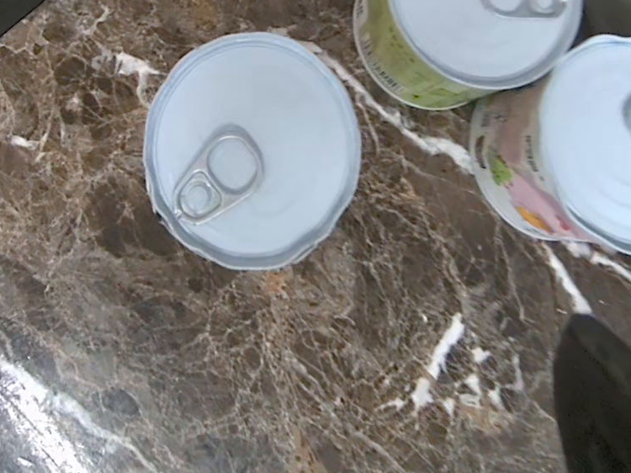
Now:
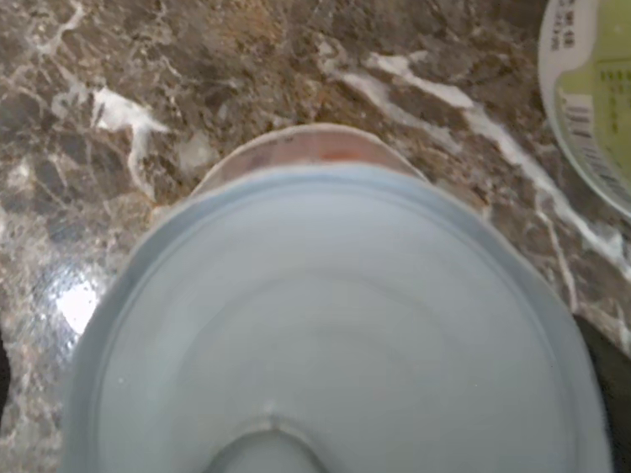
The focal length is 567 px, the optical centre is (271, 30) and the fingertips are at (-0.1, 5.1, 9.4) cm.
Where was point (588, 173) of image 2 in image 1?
[378, 79]
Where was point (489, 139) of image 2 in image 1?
[331, 67]
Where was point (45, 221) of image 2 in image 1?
[88, 128]
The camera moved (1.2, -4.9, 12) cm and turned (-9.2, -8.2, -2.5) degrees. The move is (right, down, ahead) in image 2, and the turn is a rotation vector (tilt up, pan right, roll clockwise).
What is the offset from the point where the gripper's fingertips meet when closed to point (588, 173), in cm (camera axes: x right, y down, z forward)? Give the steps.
Same point in image 1: (378, 79)
Lens distortion: small
With the camera's turn undone = (378, 79) rotated by (9.2, 8.2, 2.5) degrees = (465, -6)
Parallax in y = -6 − 173 = -179 px
Pixels from centre = -6 − 30 = -36 px
Depth = (focal length × move down − pixels from centre × move ahead) ÷ parallax = (567 × (-4.9) − (-36) × 12) ÷ (-179) = (-2778.3 − (-432)) ÷ (-179) = -2346.3 ÷ (-179) = 13.1 cm
Right of the camera ≈ 7.3 cm
Down from the camera ≈ 3.1 cm
Offset = (right, down, depth) − fingertips = (7.3, 3.1, 13.1) − (-0.1, 5.1, 9.4) = (7.4, -2.0, 3.7) cm
Would closing now pinch that exact spot? no
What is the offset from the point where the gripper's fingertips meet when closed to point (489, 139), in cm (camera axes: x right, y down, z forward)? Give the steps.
Same point in image 1: (331, 67)
Lens distortion: small
With the camera's turn undone = (331, 67) rotated by (9.2, 8.2, 2.5) degrees = (416, -20)
Parallax in y = -20 − 139 = -159 px
Pixels from centre = -20 − 30 = -50 px
Depth = (focal length × move down − pixels from centre × move ahead) ÷ parallax = (567 × (-4.9) − (-50) × 12) ÷ (-159) = (-2778.3 − (-600)) ÷ (-159) = -2178.3 ÷ (-159) = 13.7 cm
Right of the camera ≈ 5.3 cm
Down from the camera ≈ 2.4 cm
Offset = (right, down, depth) − fingertips = (5.3, 2.4, 13.7) − (-0.1, 5.1, 9.4) = (5.4, -2.7, 4.3) cm
Would closing now pinch that exact spot? no
